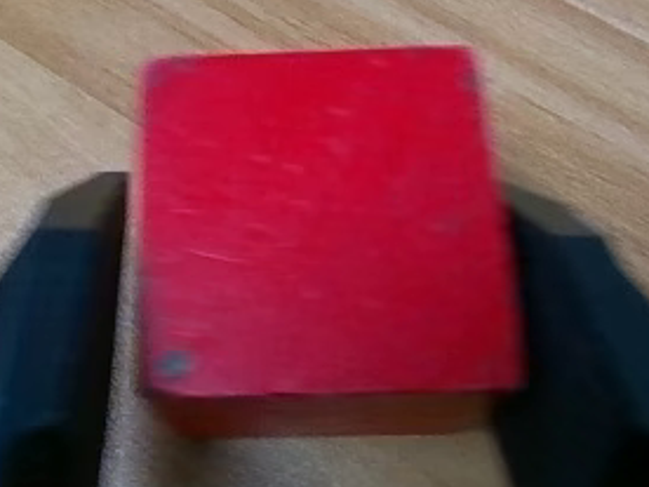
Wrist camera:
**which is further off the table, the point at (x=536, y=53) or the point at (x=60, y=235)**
point at (x=60, y=235)

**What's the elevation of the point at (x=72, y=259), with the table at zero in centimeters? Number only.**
3.8

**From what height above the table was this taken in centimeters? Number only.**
13.0

